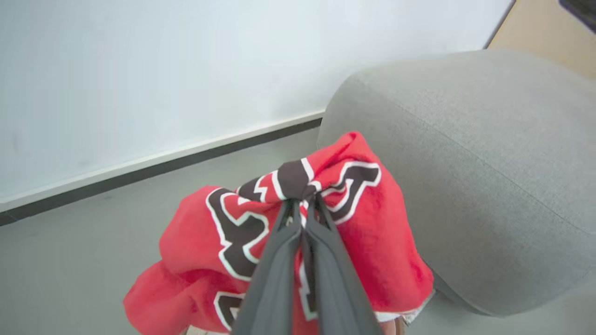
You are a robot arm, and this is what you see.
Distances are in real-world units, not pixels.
Input: Next, the distance between the point at <505, 190> and the point at <541, 317>.
Output: 0.467 m
Input: Tell me the distance from the camera to the point at <505, 190>.
Output: 0.331 m
Input: Estimate the camera's range to the point at <67, 177>.
Output: 0.503 m
Input: I want to know how far the point at <228, 171> is from the camera.
Output: 0.690 m
